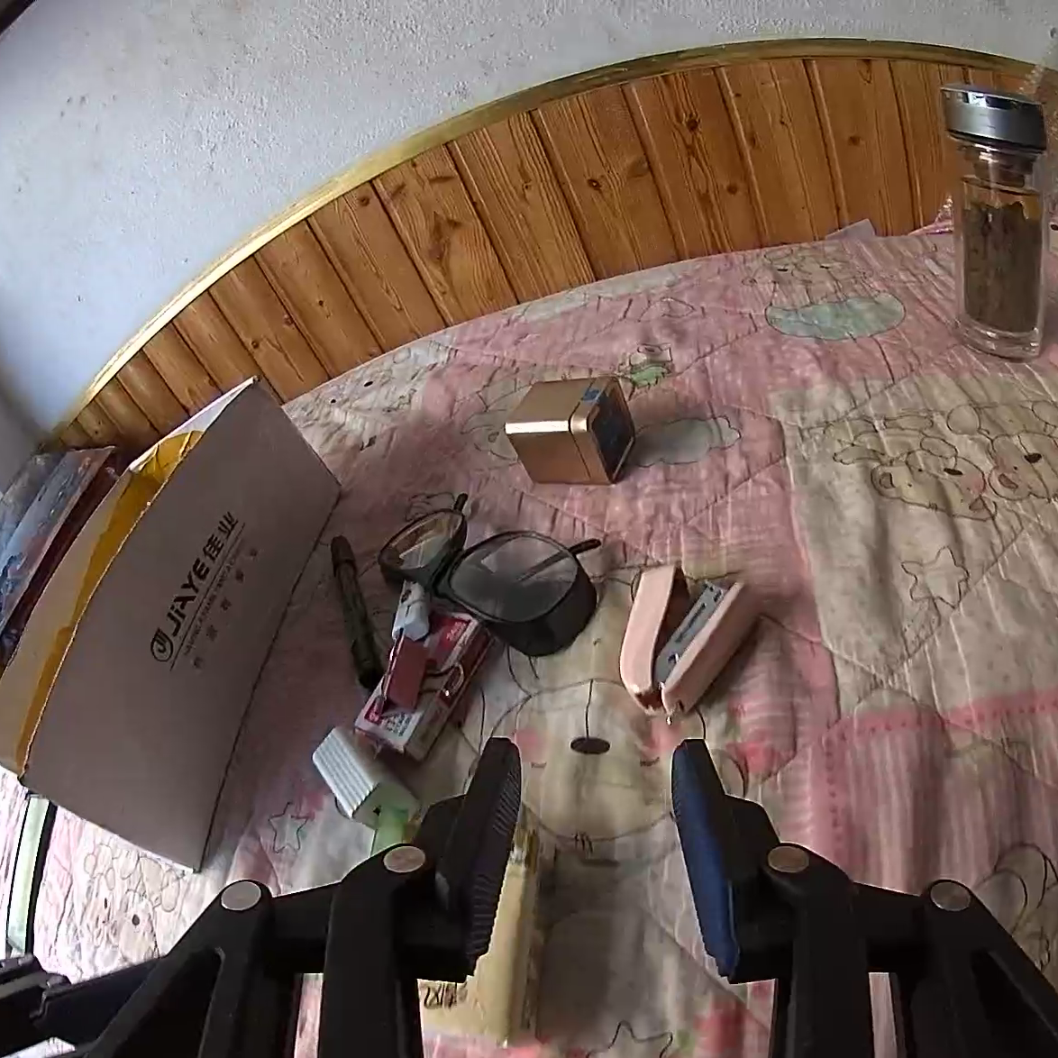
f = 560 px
- Does a 160 millimetres opening suffice to grasp the box at (571, 433) across its width? Write 1 for yes and 0 for no.
- 1
- how wide the pink stapler is? A rough figure will do.
- For the pink stapler, the width is 42 millimetres.
- depth of the pink stapler
A rough figure will do.
- The depth of the pink stapler is 205 millimetres.
